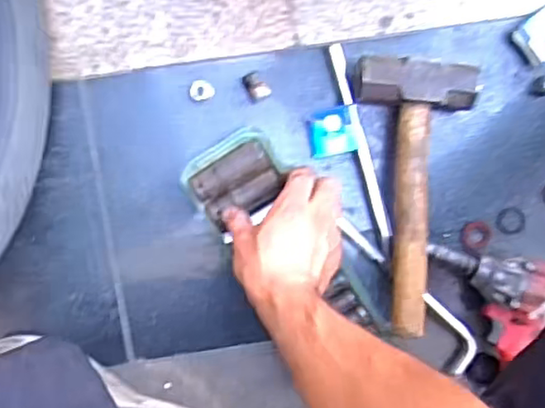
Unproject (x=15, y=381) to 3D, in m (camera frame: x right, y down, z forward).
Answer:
(-0.196, 0.136, 0.472)

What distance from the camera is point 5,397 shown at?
0.451 metres

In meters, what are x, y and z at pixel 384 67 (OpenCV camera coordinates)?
(0.108, -0.130, 0.621)

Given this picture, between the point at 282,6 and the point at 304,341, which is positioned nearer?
the point at 304,341

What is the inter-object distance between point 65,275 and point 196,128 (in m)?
0.207

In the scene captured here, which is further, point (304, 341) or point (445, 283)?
point (445, 283)

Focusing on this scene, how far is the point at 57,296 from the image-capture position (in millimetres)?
658

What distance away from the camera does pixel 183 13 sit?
25.60 inches

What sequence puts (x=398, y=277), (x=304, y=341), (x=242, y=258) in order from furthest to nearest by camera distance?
(x=398, y=277) → (x=242, y=258) → (x=304, y=341)

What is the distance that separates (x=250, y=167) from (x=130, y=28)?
18.6 cm

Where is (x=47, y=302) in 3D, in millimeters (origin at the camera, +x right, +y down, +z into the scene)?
(-237, 104, 656)

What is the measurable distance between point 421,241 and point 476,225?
0.289 feet

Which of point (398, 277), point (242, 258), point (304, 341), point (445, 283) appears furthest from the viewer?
point (445, 283)

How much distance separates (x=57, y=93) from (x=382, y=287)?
39.0 centimetres

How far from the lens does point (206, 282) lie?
66.0 cm

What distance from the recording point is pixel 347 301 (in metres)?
0.662

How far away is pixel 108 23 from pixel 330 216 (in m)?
0.298

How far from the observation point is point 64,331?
2.155 feet

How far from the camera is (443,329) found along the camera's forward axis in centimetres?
69.4

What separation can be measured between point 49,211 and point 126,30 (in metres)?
0.201

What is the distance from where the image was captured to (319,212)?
1.886 ft

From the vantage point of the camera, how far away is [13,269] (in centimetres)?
65.4
